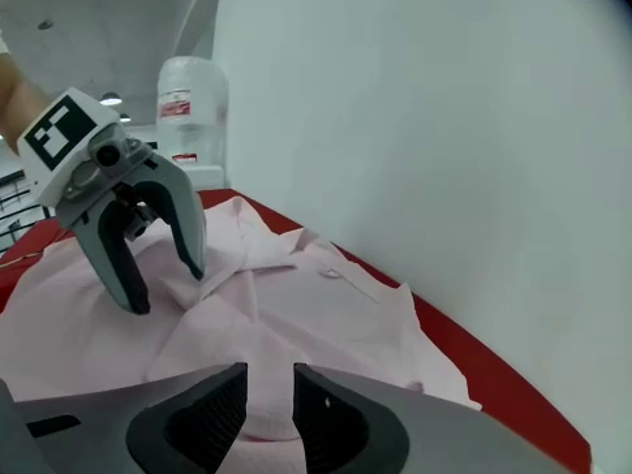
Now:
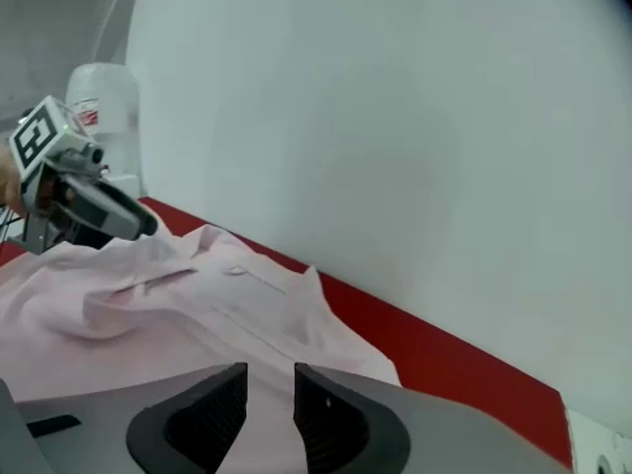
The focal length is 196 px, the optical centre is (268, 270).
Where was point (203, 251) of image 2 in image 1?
[298, 251]
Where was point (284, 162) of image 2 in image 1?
[388, 179]
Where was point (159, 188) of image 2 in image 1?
[242, 181]
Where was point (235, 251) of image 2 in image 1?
[329, 256]
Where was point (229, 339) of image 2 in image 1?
[336, 336]
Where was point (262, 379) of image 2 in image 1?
[366, 375]
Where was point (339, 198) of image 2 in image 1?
[437, 223]
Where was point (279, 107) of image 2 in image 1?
[388, 126]
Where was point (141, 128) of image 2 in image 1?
[229, 122]
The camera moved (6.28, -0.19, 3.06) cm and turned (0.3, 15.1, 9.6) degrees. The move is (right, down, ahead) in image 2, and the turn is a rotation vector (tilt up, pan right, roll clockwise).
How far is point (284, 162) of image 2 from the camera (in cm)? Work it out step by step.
In image 1: (388, 179)
Lens distortion: too large to triangulate
Depth by eye ≈ 27.2 cm
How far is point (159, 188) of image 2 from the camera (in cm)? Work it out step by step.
In image 1: (242, 181)
Lens distortion: too large to triangulate
Depth by eye ≈ 60.6 cm
